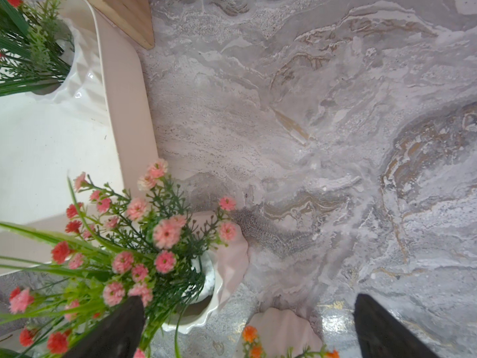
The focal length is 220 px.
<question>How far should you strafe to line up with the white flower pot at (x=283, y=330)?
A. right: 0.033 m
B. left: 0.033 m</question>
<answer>A. right: 0.033 m</answer>
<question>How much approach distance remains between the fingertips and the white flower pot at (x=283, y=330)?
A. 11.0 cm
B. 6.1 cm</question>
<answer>B. 6.1 cm</answer>
